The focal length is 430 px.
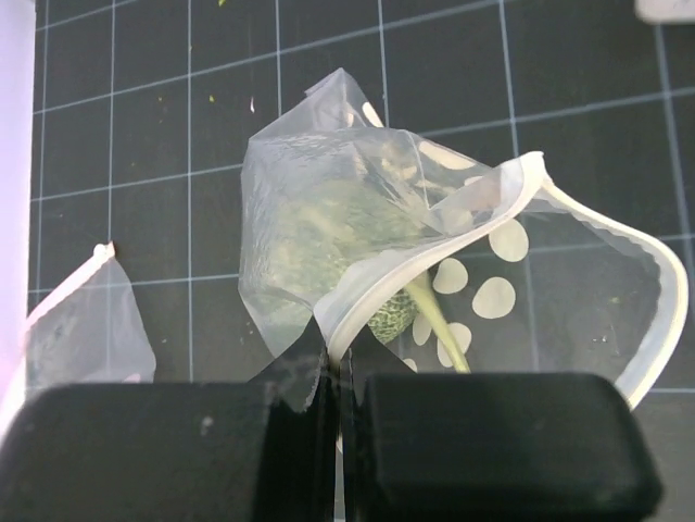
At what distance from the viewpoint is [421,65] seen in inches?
14.68

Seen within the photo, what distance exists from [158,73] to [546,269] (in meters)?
0.439

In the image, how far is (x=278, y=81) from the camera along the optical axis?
414mm

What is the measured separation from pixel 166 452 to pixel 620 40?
41.6 centimetres

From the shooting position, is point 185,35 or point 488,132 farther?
point 185,35

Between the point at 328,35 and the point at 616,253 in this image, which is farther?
the point at 328,35

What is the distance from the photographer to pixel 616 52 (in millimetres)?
327

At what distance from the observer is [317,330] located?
0.386ft

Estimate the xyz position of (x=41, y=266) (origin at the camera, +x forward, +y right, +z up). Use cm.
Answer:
(48.6, -35.3, -0.4)

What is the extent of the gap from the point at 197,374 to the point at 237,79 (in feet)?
0.970

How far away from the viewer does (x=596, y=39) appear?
0.332 metres

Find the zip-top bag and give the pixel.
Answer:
[315,218]

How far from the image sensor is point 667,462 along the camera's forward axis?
0.971 ft

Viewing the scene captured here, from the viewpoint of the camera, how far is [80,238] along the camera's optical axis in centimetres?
47.1

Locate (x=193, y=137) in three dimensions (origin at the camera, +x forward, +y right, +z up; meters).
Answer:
(0.438, -0.160, 0.130)

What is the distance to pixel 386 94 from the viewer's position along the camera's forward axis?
381 mm

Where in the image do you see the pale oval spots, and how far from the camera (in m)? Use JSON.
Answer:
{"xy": [494, 295], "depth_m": 0.342}

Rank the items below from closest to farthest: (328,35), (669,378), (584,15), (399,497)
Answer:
(399,497), (669,378), (584,15), (328,35)

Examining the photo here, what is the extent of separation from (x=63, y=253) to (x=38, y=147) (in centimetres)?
14.0
